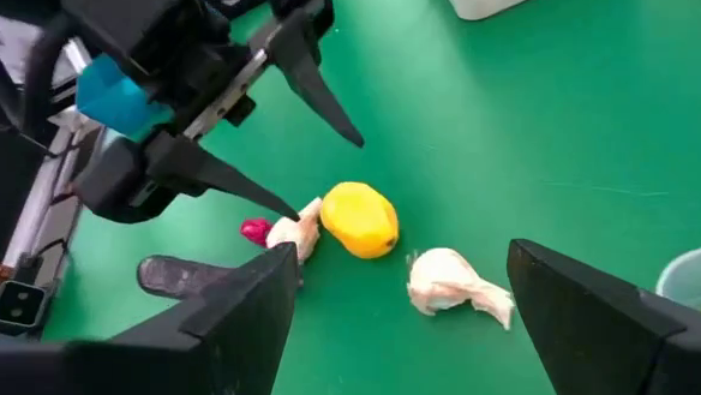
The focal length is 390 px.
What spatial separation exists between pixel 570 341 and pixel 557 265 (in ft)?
0.050

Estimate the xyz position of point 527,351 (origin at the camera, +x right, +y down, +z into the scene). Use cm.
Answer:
(10.9, 9.5, 23.7)

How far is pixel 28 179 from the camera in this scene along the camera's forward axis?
2.387 m

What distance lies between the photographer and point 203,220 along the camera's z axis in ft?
1.376

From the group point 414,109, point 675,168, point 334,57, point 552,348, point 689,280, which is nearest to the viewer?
point 552,348

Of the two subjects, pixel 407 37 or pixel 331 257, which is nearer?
pixel 331 257

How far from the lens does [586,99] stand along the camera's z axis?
1.009ft

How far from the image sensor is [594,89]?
30.9 centimetres

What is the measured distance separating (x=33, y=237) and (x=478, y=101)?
2686mm

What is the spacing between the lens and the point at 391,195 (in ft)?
1.105

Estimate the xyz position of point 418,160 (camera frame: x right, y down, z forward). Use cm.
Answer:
(6.0, -3.3, 34.4)

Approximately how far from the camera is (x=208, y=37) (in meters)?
0.216

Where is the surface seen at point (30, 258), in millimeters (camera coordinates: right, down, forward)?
(-370, 71, 456)

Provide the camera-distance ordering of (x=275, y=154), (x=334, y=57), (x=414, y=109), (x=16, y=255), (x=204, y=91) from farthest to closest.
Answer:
1. (x=16, y=255)
2. (x=334, y=57)
3. (x=275, y=154)
4. (x=414, y=109)
5. (x=204, y=91)

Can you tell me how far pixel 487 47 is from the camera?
1.245ft

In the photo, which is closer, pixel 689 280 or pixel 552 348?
pixel 552 348

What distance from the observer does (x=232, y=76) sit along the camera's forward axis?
0.229m

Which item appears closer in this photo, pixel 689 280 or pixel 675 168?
pixel 689 280

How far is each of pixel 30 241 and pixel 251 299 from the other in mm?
2766

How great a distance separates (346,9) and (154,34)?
38.9 centimetres

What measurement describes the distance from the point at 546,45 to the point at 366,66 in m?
0.186

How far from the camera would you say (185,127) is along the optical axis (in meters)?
0.227

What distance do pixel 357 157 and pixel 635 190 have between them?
22.4 cm
